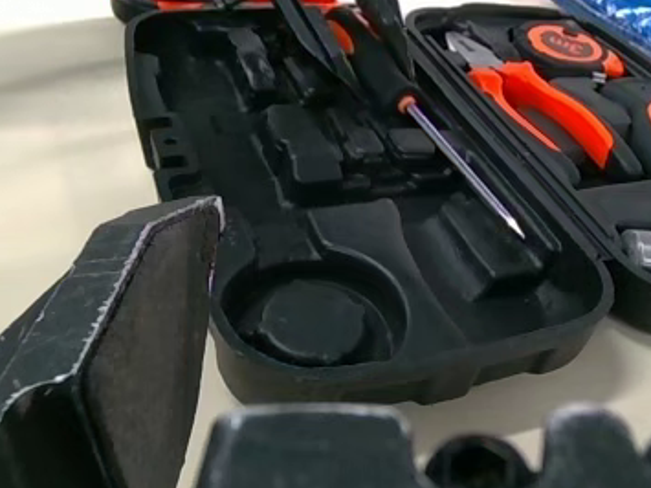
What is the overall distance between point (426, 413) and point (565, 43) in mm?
268

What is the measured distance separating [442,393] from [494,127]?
5.62 inches

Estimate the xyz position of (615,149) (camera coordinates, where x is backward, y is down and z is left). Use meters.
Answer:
(-0.325, -0.044, -0.135)

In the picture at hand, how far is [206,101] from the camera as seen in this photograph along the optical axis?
0.341 metres

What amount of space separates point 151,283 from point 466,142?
10.16 inches

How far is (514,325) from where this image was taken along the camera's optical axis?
247 millimetres

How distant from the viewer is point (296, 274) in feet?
0.836

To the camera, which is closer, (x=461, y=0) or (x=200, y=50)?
(x=200, y=50)

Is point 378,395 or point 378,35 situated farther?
point 378,35

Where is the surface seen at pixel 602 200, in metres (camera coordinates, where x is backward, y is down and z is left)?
(-0.298, -0.018, -0.118)

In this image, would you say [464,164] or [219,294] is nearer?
[219,294]

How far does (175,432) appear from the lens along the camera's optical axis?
82mm

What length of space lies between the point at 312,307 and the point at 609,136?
0.591ft

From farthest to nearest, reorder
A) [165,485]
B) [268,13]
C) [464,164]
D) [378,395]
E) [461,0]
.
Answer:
[461,0], [268,13], [464,164], [378,395], [165,485]

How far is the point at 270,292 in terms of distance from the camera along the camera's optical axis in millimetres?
246

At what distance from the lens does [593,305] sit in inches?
9.71

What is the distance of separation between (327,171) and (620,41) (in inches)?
9.71

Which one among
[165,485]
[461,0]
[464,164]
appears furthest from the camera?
[461,0]

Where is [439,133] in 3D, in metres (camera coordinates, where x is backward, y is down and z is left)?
(-0.317, -0.049, -0.051)

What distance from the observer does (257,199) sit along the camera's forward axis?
291mm

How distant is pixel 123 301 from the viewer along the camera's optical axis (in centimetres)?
6.8

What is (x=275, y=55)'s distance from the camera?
0.370 m

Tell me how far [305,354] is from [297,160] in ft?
0.321
